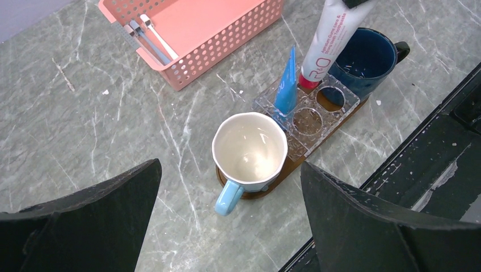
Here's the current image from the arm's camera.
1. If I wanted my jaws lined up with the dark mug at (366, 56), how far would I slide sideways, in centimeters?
right 20.1 cm
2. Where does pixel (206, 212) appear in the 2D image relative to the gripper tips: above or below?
below
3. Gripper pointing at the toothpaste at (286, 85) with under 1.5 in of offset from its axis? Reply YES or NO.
NO
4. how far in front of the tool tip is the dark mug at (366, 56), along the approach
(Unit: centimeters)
25.9 cm
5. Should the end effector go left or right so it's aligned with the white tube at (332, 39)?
right
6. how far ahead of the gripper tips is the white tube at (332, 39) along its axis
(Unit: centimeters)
15.1 cm
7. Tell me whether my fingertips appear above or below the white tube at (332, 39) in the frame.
below
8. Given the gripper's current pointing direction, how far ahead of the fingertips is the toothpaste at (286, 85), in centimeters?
14.2 cm
